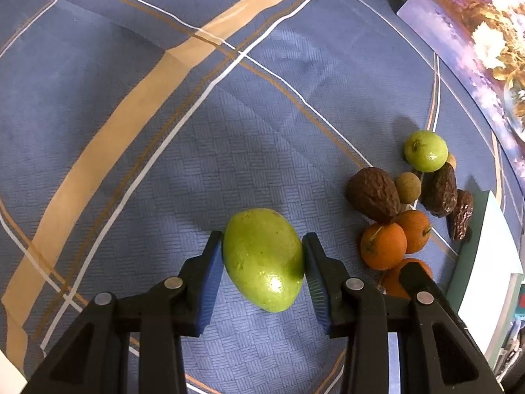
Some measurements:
Work out whether the dark wrinkly brown fruit at pixel column 371, row 191 or the green fruit at pixel column 262, row 251 is the more distant one.

The dark wrinkly brown fruit is more distant.

Estimate the green fruit at pixel column 262, row 251's real width, not how big it looks in the image. Answer in mm.

Just about 35 millimeters.

